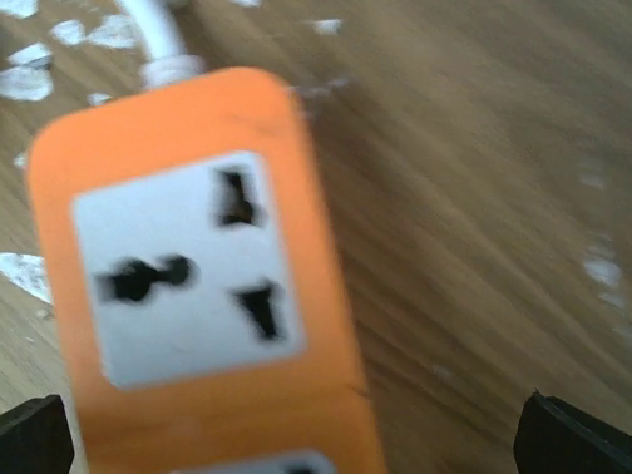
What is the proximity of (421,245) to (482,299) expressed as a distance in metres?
0.017

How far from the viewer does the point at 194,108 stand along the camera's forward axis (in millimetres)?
82

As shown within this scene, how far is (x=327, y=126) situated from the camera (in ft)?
0.362

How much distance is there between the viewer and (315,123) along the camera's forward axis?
111mm

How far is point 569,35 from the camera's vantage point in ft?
0.350

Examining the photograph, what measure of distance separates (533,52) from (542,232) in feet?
0.126

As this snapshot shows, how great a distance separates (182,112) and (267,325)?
3.8 cm

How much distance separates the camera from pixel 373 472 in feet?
0.253

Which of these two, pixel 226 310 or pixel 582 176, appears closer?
pixel 226 310

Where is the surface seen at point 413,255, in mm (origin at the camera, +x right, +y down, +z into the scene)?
(21, 4, 107)

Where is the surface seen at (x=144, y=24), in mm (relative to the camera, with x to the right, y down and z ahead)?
(-38, -47, 109)

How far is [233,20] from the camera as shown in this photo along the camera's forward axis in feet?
0.372

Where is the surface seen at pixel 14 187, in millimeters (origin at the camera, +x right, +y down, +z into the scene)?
(-74, -12, 116)

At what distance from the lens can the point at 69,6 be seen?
11.7 centimetres

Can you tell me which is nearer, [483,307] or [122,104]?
[122,104]

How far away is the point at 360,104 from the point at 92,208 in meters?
0.060

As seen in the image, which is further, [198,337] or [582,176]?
[582,176]

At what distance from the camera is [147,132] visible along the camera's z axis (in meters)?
0.082

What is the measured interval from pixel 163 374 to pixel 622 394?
9.2 cm

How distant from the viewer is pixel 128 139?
0.270ft
